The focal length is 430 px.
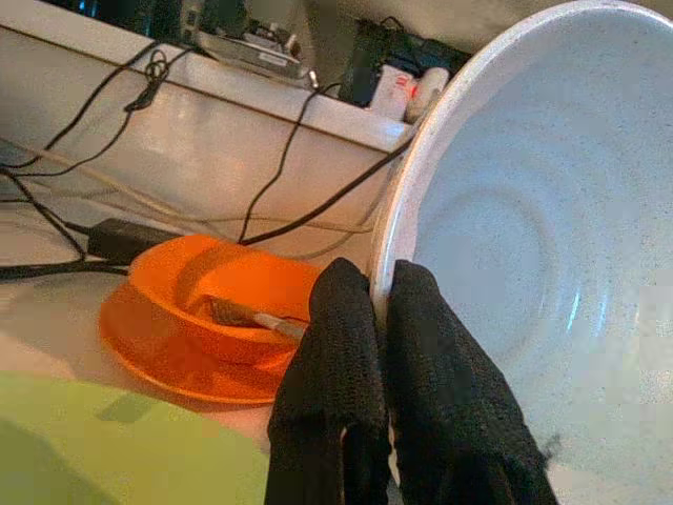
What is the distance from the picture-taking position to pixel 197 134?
48.4cm

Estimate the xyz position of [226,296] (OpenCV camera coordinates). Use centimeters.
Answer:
(-10.9, 4.1, 40.2)

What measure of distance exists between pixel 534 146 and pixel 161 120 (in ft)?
1.48

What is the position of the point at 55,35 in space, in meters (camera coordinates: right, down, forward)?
(-0.307, -0.234, 0.450)

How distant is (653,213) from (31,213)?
1.844 feet

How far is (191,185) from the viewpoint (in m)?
0.50

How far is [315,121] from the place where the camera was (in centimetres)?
47.3

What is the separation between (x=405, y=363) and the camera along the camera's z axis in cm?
6.9

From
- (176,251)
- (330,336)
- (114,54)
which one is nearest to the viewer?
(330,336)

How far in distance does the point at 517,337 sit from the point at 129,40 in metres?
0.48

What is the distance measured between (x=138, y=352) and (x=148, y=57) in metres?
0.33

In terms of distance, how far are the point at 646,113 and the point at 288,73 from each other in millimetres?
356

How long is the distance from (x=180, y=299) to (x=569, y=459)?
305 millimetres

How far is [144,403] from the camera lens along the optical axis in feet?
0.82

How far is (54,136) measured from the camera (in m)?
0.48

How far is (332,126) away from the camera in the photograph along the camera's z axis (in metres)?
0.47

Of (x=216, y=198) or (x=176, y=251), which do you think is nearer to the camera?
(x=176, y=251)

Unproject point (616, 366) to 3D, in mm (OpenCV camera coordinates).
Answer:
(105, 43, 161)

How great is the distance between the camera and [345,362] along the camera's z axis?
0.06m

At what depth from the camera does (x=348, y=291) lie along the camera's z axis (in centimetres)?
7.7

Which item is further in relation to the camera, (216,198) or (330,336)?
(216,198)

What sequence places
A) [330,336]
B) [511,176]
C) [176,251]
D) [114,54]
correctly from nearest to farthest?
[330,336], [511,176], [176,251], [114,54]
